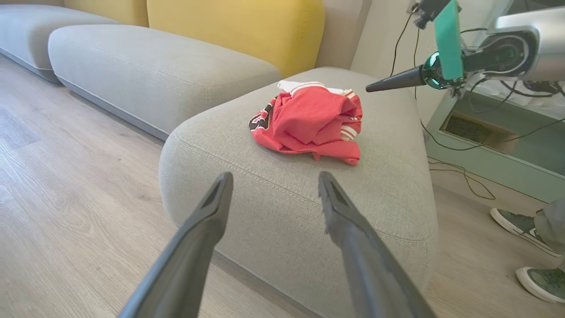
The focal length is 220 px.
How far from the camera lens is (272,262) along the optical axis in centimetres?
38.2

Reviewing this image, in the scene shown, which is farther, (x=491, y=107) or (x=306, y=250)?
(x=491, y=107)

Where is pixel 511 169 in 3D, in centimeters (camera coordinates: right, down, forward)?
(126.2, 9.4, 111.6)

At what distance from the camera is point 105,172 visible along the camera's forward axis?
2.442 ft

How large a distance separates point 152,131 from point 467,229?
130.9 centimetres

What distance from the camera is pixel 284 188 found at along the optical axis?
346mm

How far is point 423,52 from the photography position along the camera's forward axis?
3.947 ft

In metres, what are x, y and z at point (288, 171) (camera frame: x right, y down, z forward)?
(0.013, 0.032, 0.361)

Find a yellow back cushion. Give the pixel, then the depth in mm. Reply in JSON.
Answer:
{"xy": [233, 31], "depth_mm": 1115}

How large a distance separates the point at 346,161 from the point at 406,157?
6.21 inches

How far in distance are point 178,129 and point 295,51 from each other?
0.79 metres

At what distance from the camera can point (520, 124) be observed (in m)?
1.05

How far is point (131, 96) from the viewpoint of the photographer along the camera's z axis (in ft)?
2.67

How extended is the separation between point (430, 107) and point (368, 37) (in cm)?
56.2

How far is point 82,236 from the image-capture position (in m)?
0.55

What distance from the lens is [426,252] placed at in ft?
0.99

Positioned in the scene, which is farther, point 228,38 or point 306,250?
point 228,38

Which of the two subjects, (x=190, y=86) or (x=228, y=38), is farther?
(x=228, y=38)
